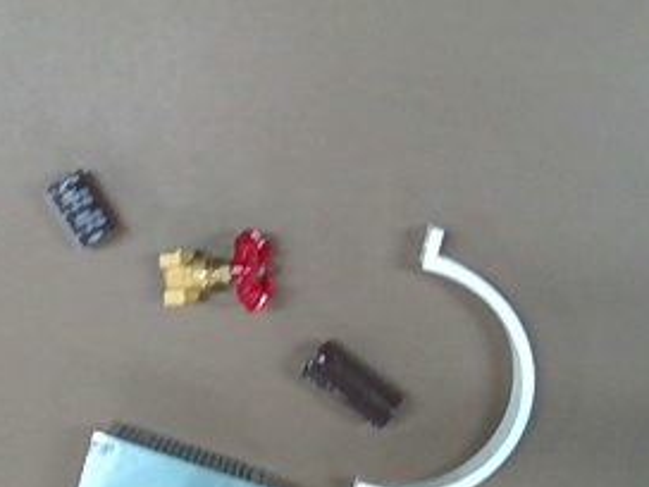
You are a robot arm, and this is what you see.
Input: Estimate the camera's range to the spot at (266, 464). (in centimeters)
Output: 62.8
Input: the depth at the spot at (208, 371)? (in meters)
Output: 0.622
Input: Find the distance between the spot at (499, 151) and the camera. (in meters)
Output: 0.613
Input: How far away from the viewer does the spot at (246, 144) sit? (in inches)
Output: 24.0
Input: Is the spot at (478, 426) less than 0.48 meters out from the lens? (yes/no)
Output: no
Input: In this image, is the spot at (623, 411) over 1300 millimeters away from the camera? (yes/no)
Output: no
